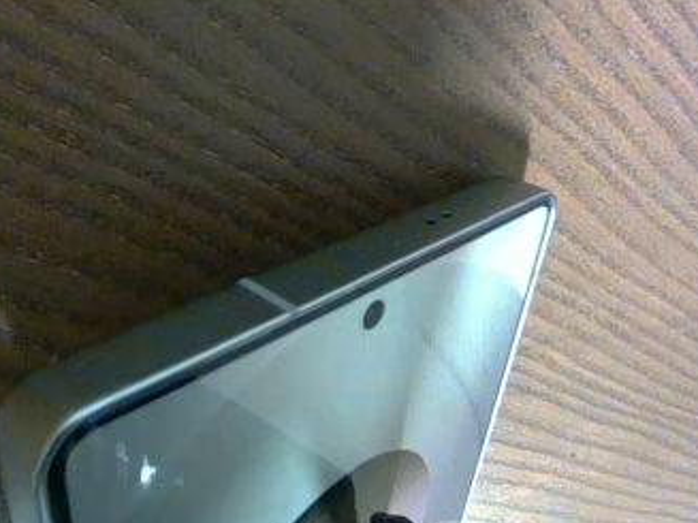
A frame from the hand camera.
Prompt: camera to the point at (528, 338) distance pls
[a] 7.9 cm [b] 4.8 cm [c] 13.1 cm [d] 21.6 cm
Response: [c] 13.1 cm

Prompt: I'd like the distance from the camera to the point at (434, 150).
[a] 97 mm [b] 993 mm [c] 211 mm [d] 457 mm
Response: [a] 97 mm

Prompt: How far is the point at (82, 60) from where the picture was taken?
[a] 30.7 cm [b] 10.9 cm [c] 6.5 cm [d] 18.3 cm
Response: [c] 6.5 cm

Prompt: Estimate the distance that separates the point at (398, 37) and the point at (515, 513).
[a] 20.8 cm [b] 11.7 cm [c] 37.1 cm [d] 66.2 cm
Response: [b] 11.7 cm

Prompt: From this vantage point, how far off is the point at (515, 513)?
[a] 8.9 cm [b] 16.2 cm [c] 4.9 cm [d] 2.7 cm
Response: [b] 16.2 cm

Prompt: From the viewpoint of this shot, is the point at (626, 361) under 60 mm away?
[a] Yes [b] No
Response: [b] No

